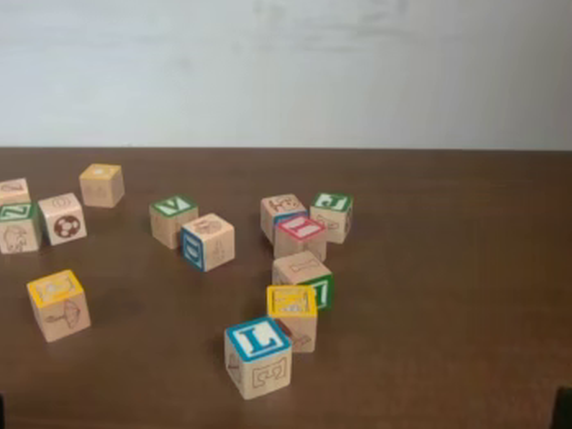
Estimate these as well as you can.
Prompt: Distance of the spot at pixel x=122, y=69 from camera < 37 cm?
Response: No

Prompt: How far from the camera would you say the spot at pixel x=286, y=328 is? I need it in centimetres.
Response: Around 32.6 cm.

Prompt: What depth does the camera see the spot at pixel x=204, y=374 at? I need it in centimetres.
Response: Maybe 31.7 cm.

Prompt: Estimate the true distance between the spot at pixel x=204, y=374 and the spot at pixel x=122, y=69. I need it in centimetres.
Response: Roughly 38.4 cm in a straight line.

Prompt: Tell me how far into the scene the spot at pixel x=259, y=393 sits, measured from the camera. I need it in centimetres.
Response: Roughly 30.4 cm from the viewpoint.

